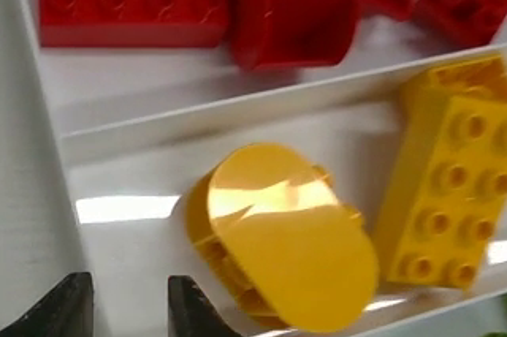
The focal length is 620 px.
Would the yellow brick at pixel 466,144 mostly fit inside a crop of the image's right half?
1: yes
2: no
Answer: 1
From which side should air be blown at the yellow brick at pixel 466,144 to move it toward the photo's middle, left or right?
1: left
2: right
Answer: 2
